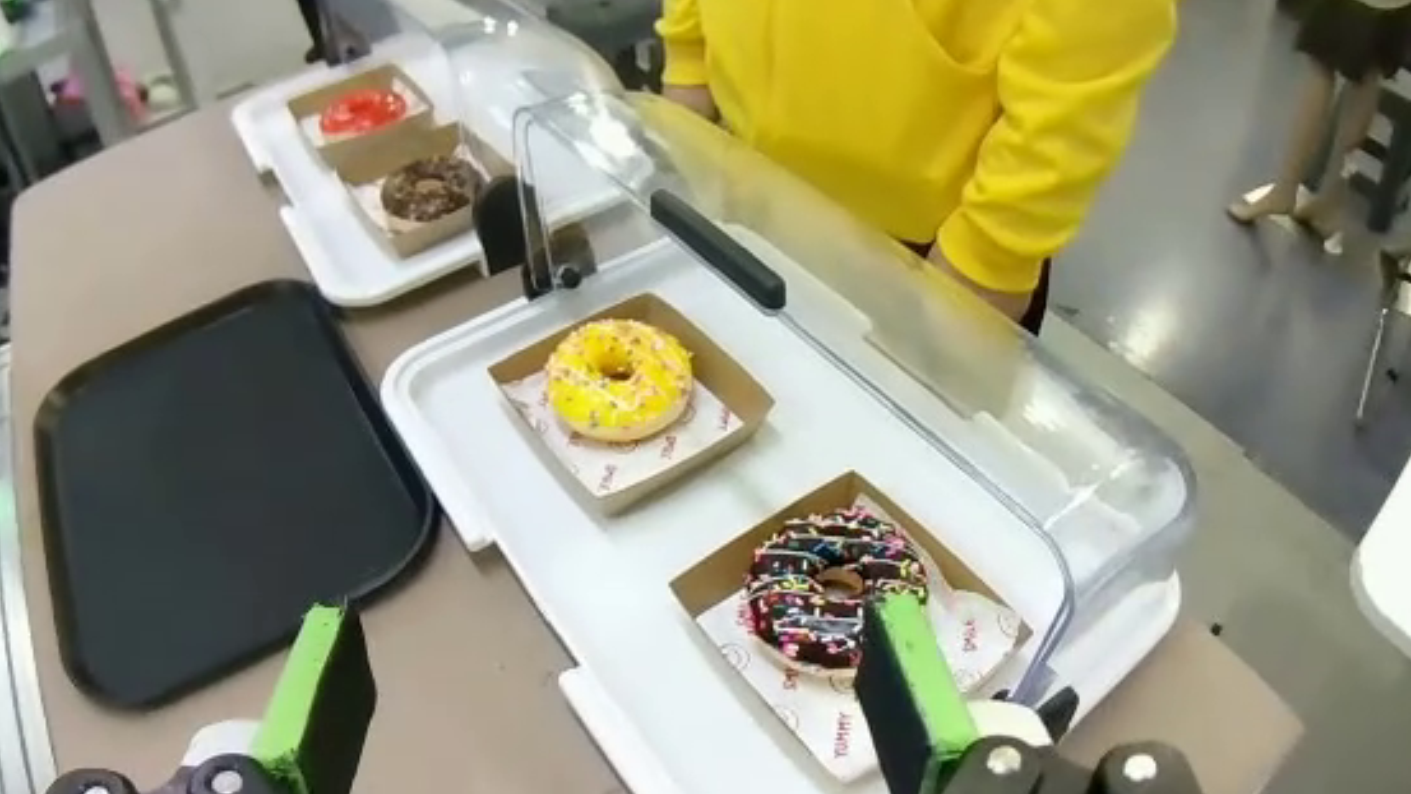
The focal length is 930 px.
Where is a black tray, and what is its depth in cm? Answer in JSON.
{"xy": [230, 486], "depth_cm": 57.7}
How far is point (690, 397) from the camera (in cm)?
59.1
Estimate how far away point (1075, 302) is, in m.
1.960
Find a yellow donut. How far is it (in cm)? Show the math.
Location: (616, 374)
Opposite edges: (549, 380), (692, 380)
Size in the image = 692 - 549 = 143 px
Actual size ≈ 9.0 cm
Depth = focal length * actual size / size in the image = 930 * 9.0 / 143 = 58.5 cm
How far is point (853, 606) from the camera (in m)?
0.438
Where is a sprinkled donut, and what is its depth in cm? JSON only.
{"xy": [815, 575], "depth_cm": 45.3}
